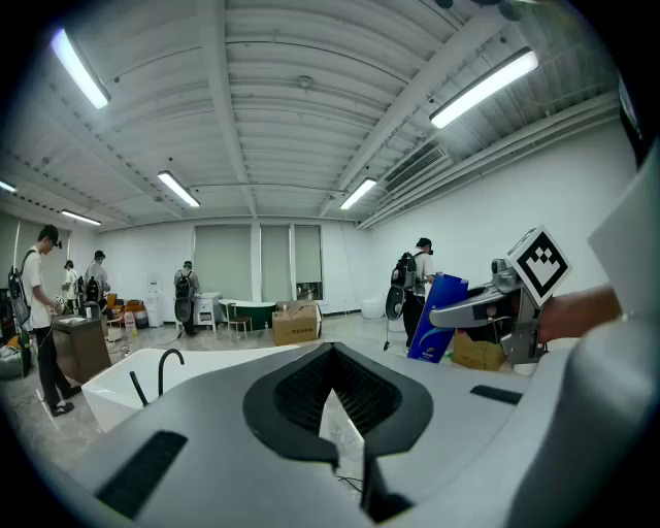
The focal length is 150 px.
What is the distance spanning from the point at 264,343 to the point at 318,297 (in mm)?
2082

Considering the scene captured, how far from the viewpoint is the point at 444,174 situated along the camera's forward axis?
6.003 feet

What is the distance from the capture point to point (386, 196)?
3.255 m

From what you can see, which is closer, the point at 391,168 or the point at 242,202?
the point at 391,168

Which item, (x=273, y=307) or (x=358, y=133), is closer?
(x=358, y=133)

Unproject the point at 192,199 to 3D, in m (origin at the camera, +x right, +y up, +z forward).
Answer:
(-2.440, 1.158, 2.124)

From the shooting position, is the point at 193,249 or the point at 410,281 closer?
the point at 410,281

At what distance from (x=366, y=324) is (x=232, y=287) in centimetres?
344.9

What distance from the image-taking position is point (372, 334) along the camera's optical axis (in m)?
2.753

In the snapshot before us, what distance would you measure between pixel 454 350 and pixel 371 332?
1571 millimetres

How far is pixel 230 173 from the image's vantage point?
2.180m

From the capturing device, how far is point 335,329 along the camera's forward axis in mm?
3184

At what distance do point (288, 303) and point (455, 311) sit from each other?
352.7cm

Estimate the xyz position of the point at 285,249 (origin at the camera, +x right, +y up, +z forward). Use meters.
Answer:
(-1.203, 0.416, 4.166)

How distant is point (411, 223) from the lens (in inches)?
125.88

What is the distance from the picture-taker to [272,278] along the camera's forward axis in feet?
13.154

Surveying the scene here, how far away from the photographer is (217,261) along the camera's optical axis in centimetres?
353.0

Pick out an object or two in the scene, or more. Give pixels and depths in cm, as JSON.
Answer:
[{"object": "bottle", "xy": [429, 342], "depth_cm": 18.7}]
